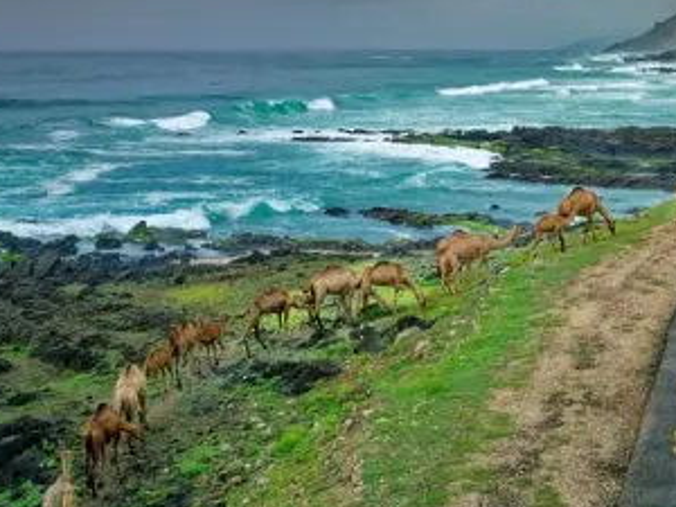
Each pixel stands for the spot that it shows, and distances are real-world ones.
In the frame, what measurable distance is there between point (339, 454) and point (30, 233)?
4616cm

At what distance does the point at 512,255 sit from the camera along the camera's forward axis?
123ft

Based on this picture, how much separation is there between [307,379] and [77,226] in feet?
130

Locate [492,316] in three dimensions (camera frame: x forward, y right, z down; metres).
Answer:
(26.85, 4.05, 1.67)

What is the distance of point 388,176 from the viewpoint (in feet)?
254

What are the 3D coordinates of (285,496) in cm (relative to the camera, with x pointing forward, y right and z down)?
(1899, -82, 423)

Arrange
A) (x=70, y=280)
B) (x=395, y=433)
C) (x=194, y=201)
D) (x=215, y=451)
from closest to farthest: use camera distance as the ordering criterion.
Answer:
(x=395, y=433), (x=215, y=451), (x=70, y=280), (x=194, y=201)

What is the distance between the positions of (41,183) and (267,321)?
51147 millimetres

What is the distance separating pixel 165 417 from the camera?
1050 inches

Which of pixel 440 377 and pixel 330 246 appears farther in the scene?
pixel 330 246

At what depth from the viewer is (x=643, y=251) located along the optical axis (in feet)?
108

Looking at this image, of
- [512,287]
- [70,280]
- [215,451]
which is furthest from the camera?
[70,280]

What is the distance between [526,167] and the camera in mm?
76631

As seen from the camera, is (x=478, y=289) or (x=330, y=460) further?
(x=478, y=289)

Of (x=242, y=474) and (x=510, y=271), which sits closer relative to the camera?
(x=242, y=474)

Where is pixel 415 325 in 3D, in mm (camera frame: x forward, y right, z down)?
(29524, 2260, 2041)

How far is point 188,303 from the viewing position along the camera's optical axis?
1685 inches

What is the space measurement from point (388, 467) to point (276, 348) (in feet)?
46.6

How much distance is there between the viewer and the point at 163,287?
4629 cm

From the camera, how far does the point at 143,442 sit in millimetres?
25044

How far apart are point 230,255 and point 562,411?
35626 mm

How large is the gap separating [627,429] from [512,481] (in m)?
3.00

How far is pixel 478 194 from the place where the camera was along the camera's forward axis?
2677 inches
